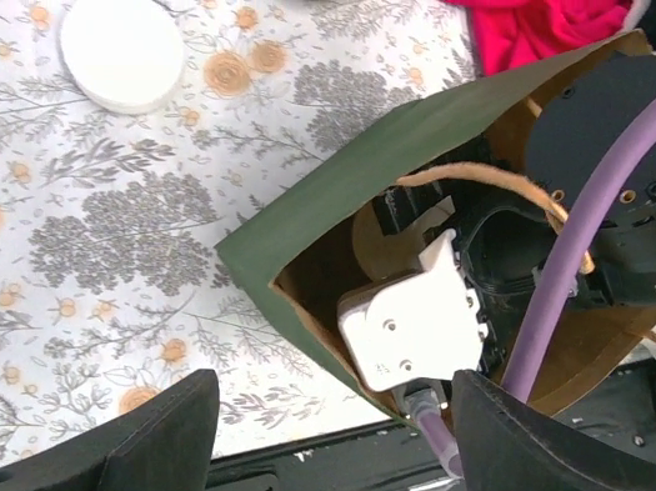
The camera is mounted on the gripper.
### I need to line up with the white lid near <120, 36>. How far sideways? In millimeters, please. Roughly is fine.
left 181 mm

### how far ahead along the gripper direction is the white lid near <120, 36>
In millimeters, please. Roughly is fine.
362 mm

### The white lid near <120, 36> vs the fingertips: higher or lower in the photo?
higher

